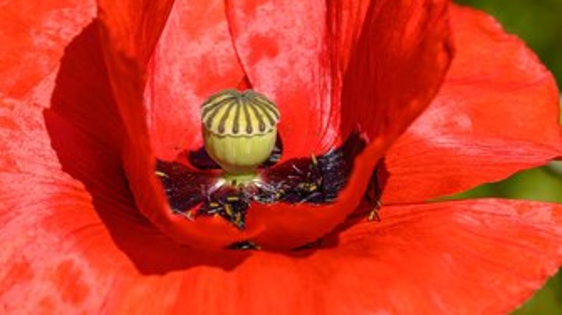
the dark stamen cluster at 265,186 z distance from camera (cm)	34.1
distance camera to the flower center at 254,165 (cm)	32.4
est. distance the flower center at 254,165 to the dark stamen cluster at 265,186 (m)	0.017
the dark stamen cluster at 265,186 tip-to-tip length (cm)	3.1
